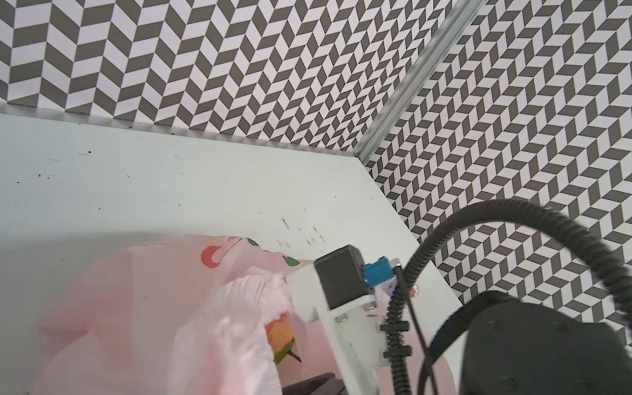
Operator: For my depth test, please say which of the spot at (566, 140) and the spot at (489, 299) is the farther object. Answer in a sentence.
Robot: The spot at (566, 140) is more distant.
Operator: what is distance between the spot at (11, 89) and the spot at (151, 69)
Tell me briefly.
Robot: Around 134 millimeters.
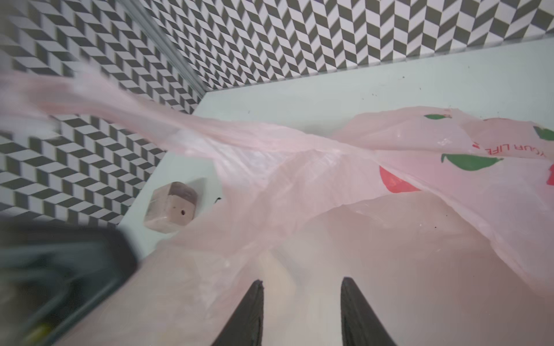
Operator: For my depth test, please say which of the spot at (75, 177) and the spot at (309, 297) is the farther object. Answer in a sentence.
Robot: The spot at (75, 177) is more distant.
Operator: what is distance between the spot at (371, 327) and the spot at (476, 66)
Tell me briefly.
Robot: Around 416 millimeters.
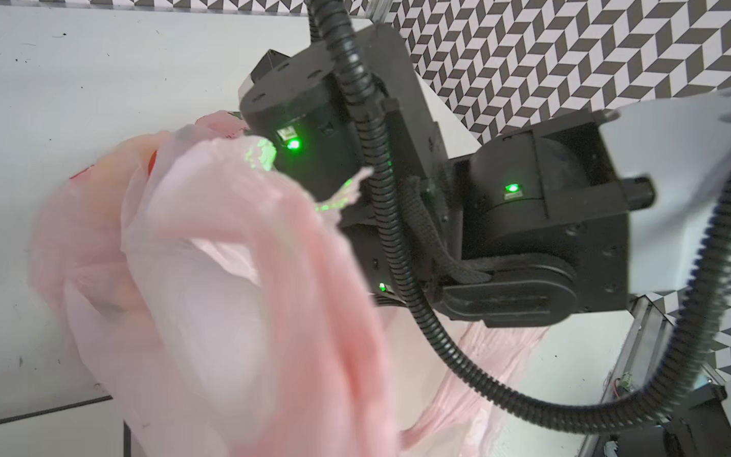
Operator: For my depth test, please say which of the spot at (37, 441) and the spot at (538, 29) is the farther object. Answer in a sentence.
Robot: The spot at (538, 29) is more distant.
Operator: what is distance between the spot at (83, 160) and the spot at (54, 210)
Tell me briefly.
Robot: Around 55 millimeters.
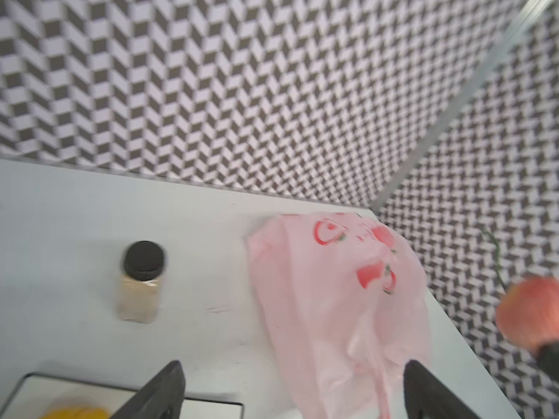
Operator: For my depth test, please say which of the spot at (57, 181) and the spot at (127, 386) is the farther object. Answer in a sentence.
Robot: The spot at (57, 181) is more distant.
Operator: what is distance between the spot at (114, 67) and the spot at (337, 64)
Tell me briefly.
Robot: Around 396 millimeters.
